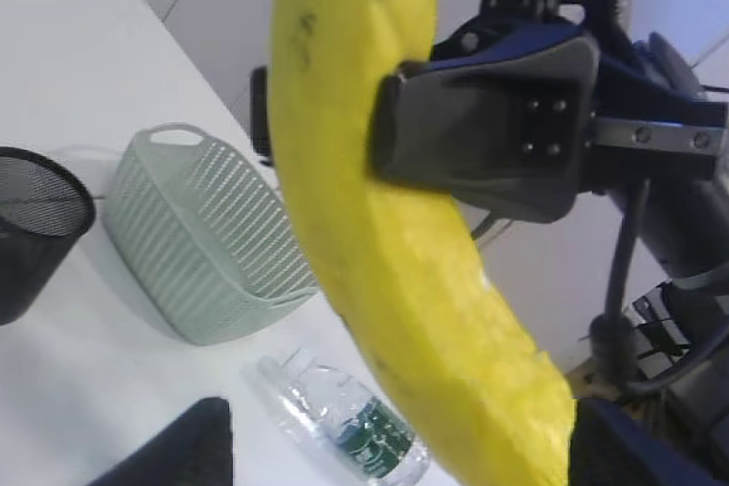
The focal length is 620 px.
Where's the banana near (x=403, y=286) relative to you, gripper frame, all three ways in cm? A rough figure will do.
0 right, then 0 up, then 7 forward

